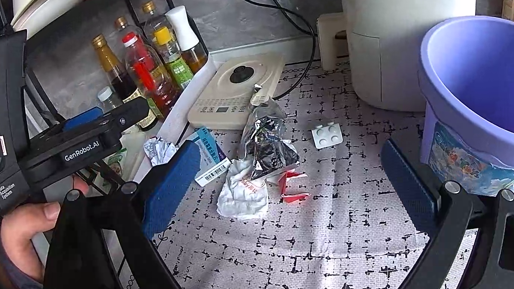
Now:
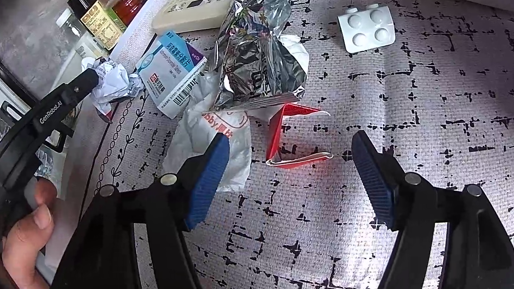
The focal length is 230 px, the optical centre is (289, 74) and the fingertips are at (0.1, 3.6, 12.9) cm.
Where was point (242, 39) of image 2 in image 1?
[263, 143]
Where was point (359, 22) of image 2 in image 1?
[322, 133]
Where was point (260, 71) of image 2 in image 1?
[276, 157]
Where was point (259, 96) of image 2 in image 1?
[276, 169]
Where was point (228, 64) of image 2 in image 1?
[257, 155]
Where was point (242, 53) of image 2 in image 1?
[264, 149]
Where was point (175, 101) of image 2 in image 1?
[206, 177]
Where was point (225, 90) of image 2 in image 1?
[257, 169]
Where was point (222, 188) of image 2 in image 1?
[252, 217]
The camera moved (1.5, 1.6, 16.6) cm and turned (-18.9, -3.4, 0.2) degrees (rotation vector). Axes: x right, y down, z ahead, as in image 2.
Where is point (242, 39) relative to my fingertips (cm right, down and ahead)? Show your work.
In image 1: (263, 143)
Lens distortion: small
Corrected for the turn = (263, 143) rotated by (18.9, 3.4, -0.2) degrees = (278, 65)
Disparity in x = 278 - 242 = 36 px
Pixels from centre = 278 - 289 = -11 px
Depth = (focal length * move right - pixels from centre * move ahead) / disparity = (230 * 1.5 - (-11) * 16.6) / 36 = (345 - (-182.6)) / 36 = 527.6 / 36 = 14.7 cm
Right of the camera = (x - centre x) * depth / focal length = (242 - 289) * 14.7 / 230 = -3.0 cm
Down from the camera = (y - centre y) * depth / focal length = (39 - 74) * 14.7 / 230 = -2.2 cm
From the fingertips = (right, down, depth) - fingertips = (-3.0, -2.2, 14.7) - (0.1, 3.6, 12.9) = (-3.1, -5.8, 1.8) cm
Would closing now pinch that exact spot? no
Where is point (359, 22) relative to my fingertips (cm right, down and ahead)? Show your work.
In image 1: (322, 133)
Lens distortion: too large to triangulate
Estimated depth ~ 16.3 cm
Right of the camera ~ 5.2 cm
Down from the camera ~ -3.9 cm
From the fingertips = (right, down, depth) - fingertips = (5.2, -3.9, 16.3) - (0.1, 3.6, 12.9) = (5.1, -7.5, 3.4) cm
Would closing now pinch that exact spot? no
